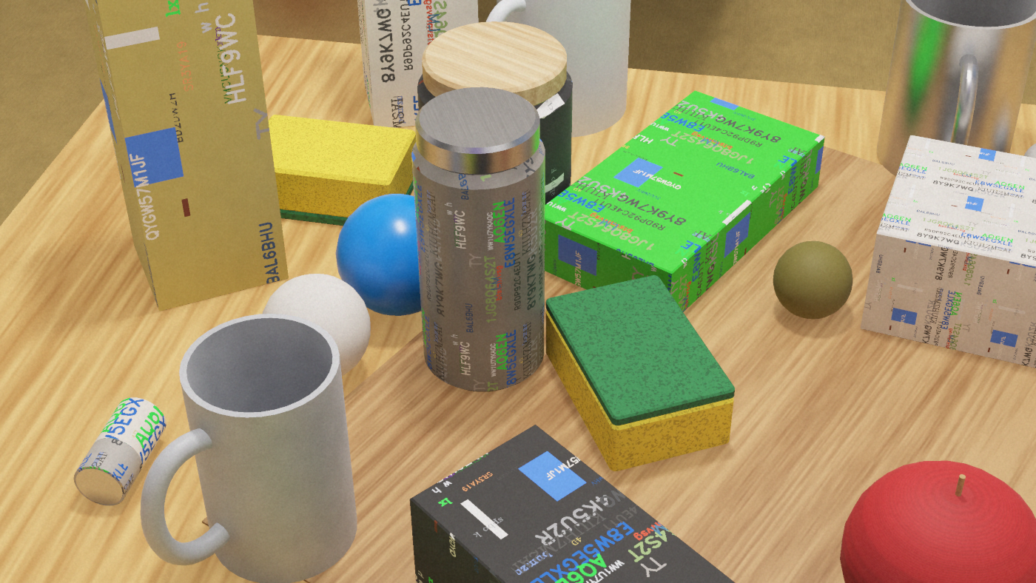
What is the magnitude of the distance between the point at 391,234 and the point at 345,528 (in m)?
0.17

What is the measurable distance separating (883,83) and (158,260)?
173.9cm

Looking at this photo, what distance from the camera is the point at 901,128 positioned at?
91.1 cm

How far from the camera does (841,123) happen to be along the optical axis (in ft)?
3.23

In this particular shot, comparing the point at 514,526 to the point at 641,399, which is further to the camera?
the point at 641,399

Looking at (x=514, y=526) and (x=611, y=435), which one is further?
(x=611, y=435)

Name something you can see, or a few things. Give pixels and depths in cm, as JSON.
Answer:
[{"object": "ball", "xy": [382, 254], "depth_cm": 78.0}, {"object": "mug", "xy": [957, 74], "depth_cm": 86.8}]

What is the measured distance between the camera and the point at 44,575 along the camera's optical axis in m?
0.68

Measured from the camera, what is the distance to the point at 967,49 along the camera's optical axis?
0.86 meters

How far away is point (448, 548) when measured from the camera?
61.1cm

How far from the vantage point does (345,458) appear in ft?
2.17

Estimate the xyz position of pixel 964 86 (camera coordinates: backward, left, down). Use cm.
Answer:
(-84.2, -25.3, -11.6)

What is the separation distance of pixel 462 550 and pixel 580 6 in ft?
1.39

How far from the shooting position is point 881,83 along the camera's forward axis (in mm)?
2337

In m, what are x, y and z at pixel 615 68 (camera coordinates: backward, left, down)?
(-0.957, -0.063, -0.144)

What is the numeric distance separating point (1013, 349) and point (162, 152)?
1.503ft

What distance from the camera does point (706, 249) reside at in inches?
32.16

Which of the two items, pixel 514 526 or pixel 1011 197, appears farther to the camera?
pixel 1011 197
